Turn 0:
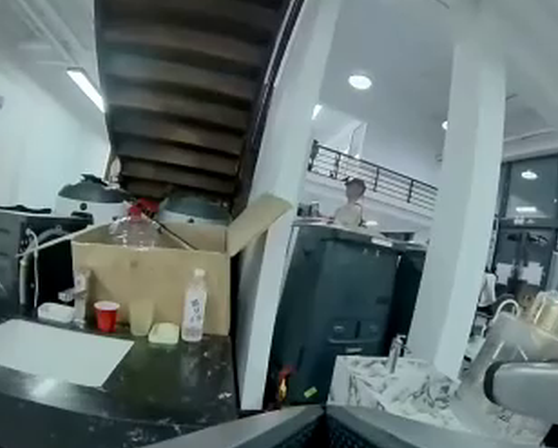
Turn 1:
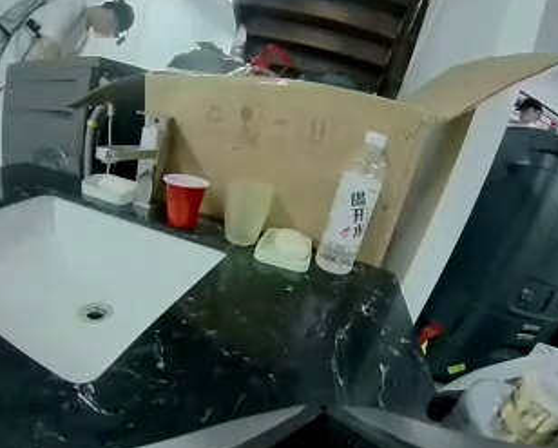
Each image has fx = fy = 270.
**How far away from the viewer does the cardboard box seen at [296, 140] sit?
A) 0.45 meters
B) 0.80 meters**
A

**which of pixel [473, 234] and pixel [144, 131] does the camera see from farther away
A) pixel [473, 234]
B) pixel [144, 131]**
A

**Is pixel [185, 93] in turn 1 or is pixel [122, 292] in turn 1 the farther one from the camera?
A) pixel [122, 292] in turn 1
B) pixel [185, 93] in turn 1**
B

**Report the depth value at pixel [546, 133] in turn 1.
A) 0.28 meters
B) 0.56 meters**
B

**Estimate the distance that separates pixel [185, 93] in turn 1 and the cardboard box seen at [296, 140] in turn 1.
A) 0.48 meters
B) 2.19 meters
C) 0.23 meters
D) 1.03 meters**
C

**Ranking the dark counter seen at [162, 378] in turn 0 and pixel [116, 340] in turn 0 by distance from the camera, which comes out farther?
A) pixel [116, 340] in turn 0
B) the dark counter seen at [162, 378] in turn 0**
A

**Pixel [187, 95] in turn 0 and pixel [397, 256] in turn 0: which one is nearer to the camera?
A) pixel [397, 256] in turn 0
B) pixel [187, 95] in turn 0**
A

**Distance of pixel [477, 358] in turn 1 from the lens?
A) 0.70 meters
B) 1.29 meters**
A

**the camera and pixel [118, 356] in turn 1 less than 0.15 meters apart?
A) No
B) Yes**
A

